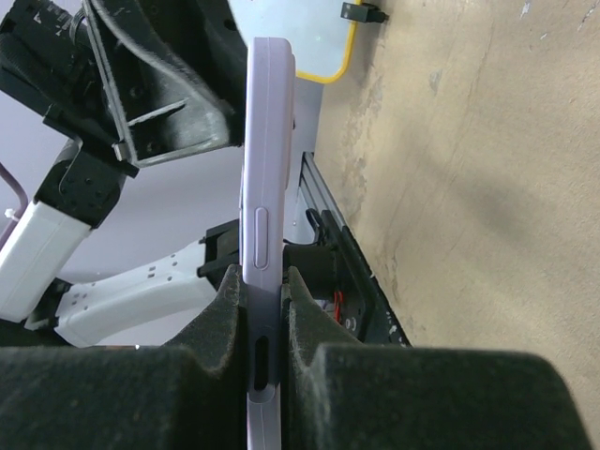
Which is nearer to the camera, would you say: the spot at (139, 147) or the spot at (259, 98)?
The spot at (259, 98).
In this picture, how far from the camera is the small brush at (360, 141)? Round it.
No small brush in this image.
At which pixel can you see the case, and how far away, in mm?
(266, 187), 112 mm
